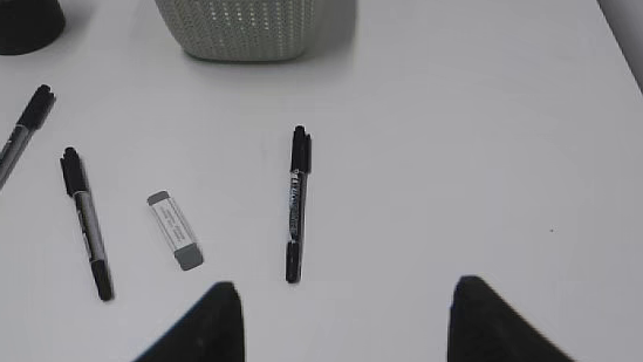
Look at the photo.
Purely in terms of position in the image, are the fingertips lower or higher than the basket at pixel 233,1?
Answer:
Lower.
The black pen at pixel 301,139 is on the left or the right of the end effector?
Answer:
left
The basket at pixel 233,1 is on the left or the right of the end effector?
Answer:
left
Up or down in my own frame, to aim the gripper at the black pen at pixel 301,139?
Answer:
down
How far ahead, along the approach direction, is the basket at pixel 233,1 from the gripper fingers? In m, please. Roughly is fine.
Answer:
0.38
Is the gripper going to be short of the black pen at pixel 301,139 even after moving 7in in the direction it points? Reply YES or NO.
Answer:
YES.
